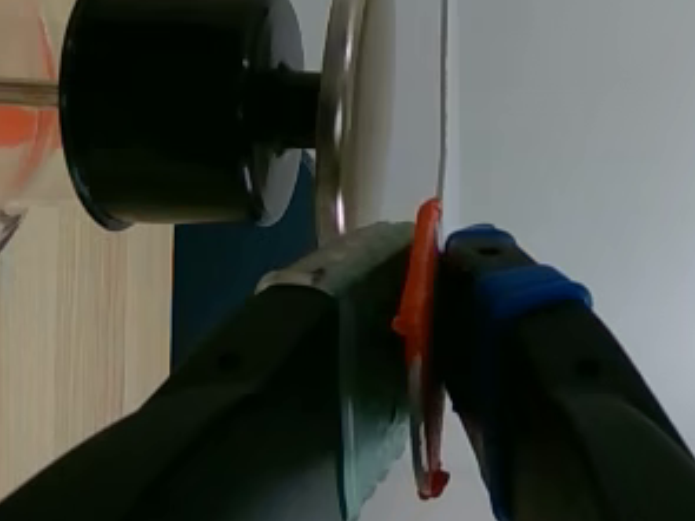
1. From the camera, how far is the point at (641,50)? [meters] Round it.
1.22m
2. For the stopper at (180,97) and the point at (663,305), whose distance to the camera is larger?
The point at (663,305)
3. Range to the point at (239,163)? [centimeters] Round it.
13cm
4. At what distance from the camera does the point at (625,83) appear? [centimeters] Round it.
127cm
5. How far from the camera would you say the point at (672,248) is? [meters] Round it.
1.62m
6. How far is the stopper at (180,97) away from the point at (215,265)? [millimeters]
500mm
